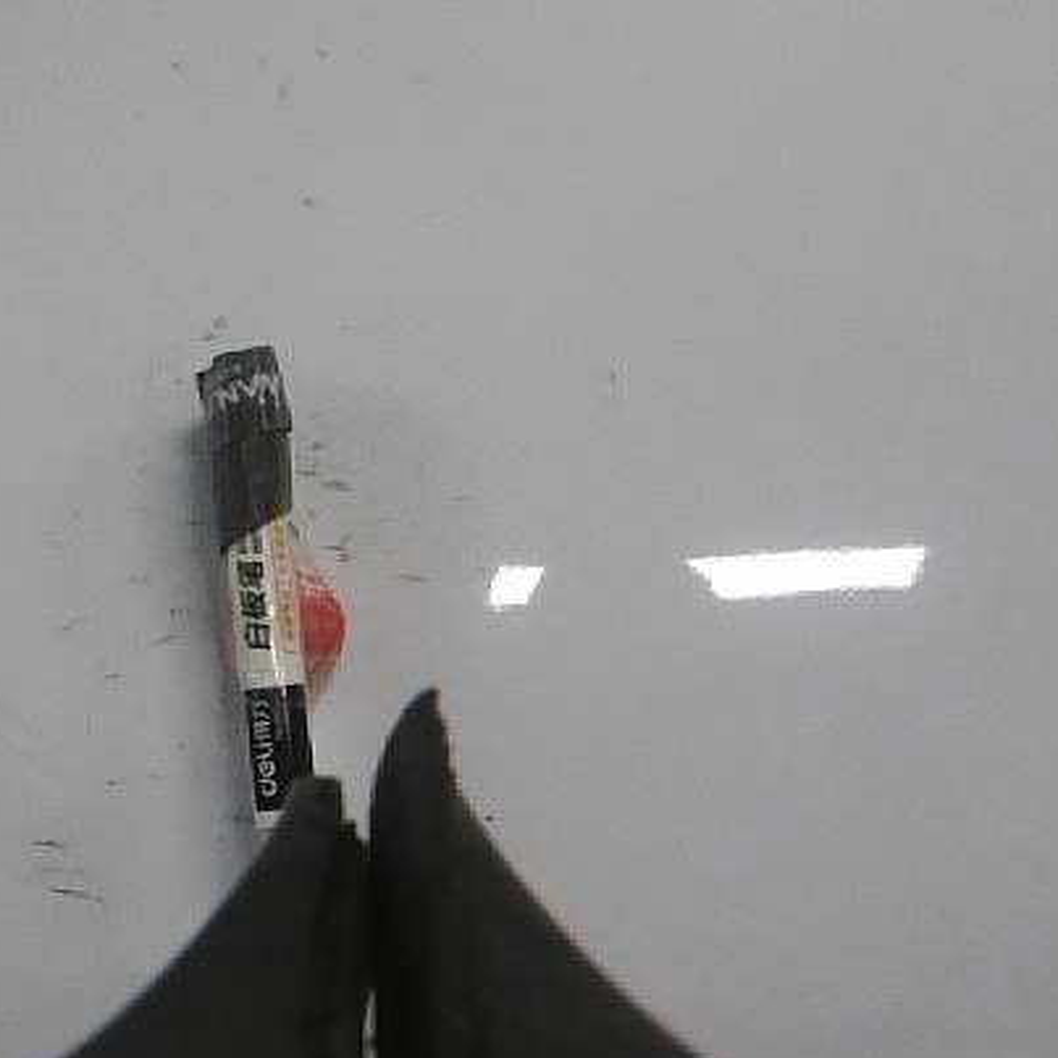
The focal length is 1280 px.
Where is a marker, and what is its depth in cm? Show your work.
Pixel: (240, 392)
Edges: (230, 592), (298, 583)
Span in pixels = sqrt((298 - 230)**2 + (592 - 583)**2) = 69 px
Real span ~ 1.6 cm
Distance = focal length * real span / span in pixels = 1280 * 1.6 / 69 = 29.7 cm
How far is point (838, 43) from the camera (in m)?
0.337
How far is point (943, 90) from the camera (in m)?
0.336
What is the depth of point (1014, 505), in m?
0.327
